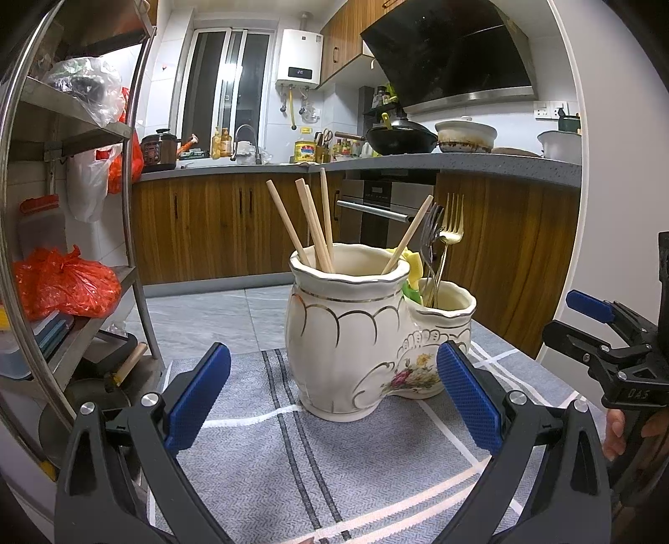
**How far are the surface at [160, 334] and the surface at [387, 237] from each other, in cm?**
114.7 centimeters

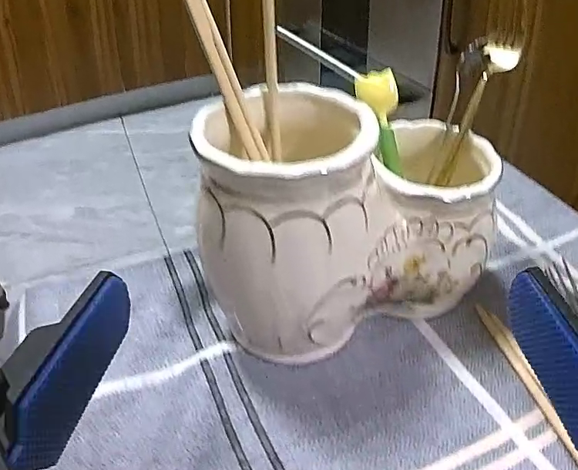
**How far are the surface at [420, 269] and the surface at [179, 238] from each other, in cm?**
93.3 centimeters

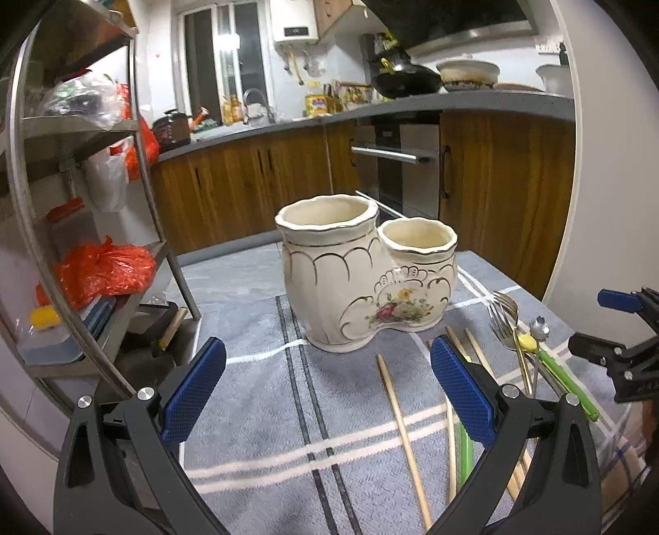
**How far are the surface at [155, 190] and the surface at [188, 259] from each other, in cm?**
53.3 centimeters

